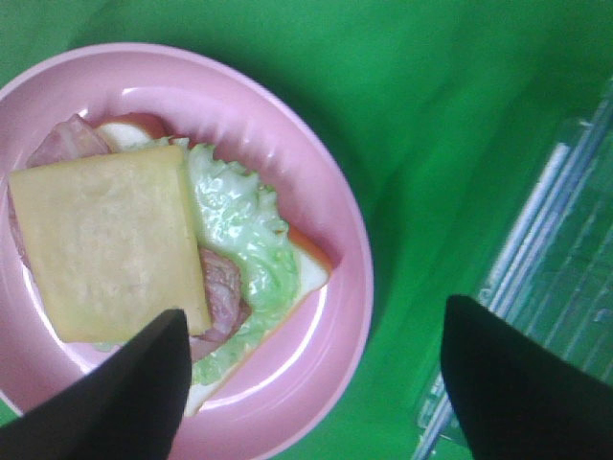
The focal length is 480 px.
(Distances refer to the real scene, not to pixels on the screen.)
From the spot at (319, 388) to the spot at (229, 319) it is 2.3 inches.
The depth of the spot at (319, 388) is 9.3 inches.
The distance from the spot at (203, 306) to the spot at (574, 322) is 7.2 inches.
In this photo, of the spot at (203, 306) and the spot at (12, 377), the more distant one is the spot at (12, 377).
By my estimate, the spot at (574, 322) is 9.5 inches from the camera.
